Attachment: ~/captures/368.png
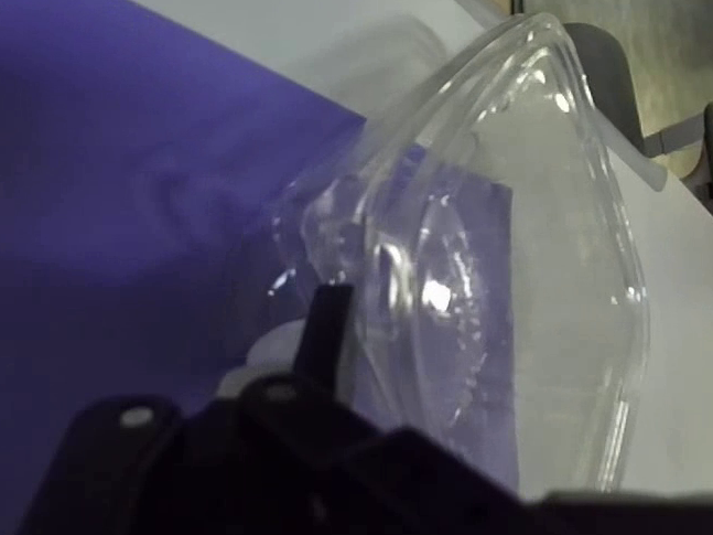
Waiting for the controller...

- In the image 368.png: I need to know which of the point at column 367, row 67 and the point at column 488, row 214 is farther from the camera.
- The point at column 488, row 214.
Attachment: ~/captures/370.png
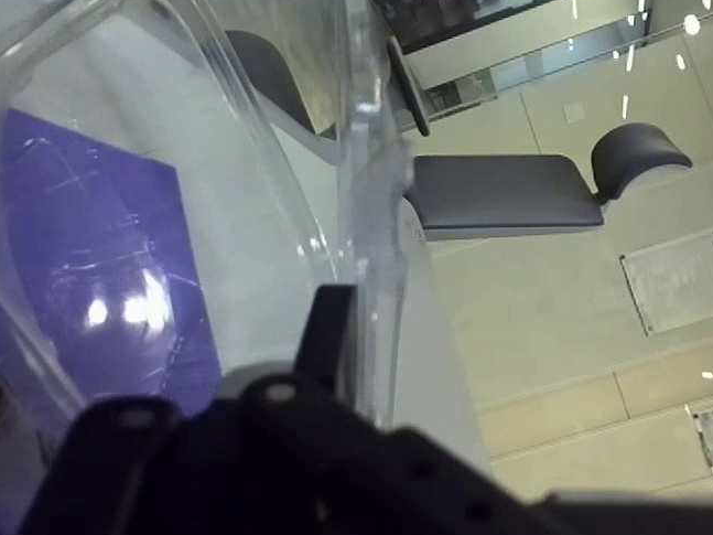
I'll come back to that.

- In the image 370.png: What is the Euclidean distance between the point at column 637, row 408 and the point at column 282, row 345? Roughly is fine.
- 484 centimetres.
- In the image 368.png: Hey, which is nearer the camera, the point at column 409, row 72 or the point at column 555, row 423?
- The point at column 409, row 72.
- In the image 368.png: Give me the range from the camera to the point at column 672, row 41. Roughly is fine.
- 437 centimetres.
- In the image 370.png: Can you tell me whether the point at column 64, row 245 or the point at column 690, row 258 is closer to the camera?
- The point at column 64, row 245.
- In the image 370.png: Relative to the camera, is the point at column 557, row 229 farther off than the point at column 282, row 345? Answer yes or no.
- Yes.
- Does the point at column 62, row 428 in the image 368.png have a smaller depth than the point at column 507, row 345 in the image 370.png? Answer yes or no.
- Yes.
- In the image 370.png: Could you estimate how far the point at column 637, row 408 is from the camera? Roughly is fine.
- 487 centimetres.
